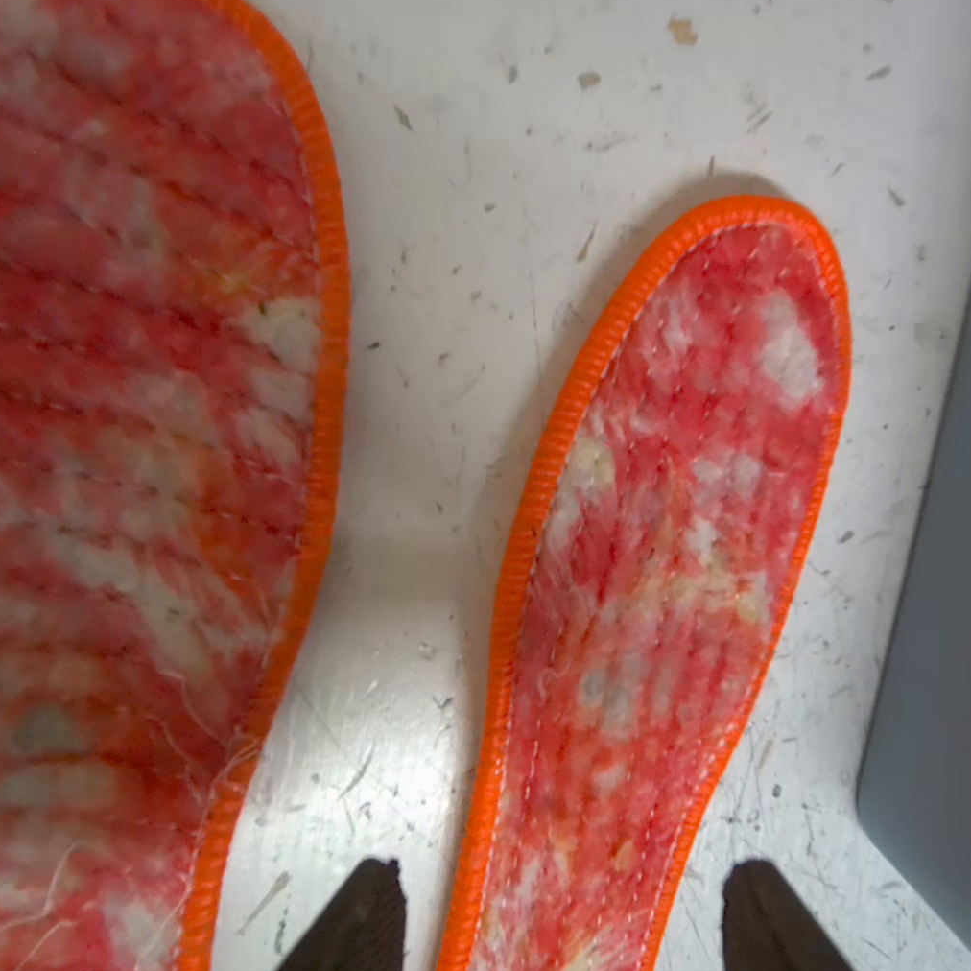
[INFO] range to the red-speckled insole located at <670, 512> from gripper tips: 72 millimeters
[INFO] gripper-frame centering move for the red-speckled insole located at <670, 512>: 22 millimeters right / 28 millimeters up
